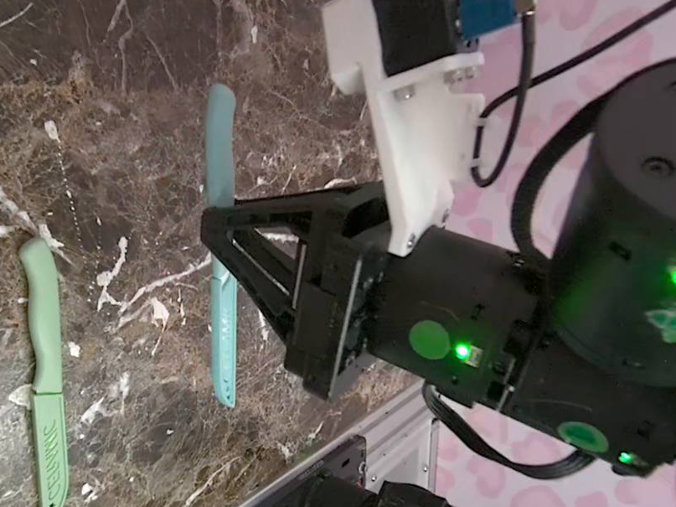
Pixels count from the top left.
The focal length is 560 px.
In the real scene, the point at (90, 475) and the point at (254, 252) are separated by 19.9 cm, point to point.
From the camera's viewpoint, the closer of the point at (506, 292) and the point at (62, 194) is the point at (506, 292).
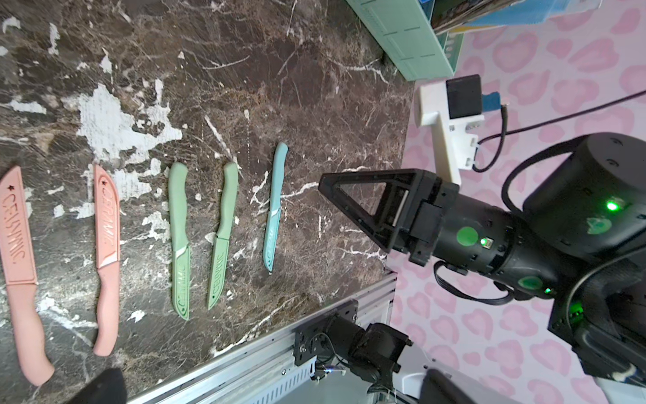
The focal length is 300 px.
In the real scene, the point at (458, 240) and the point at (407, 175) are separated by 6.5 cm, point to point.
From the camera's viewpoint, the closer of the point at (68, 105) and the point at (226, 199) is the point at (68, 105).
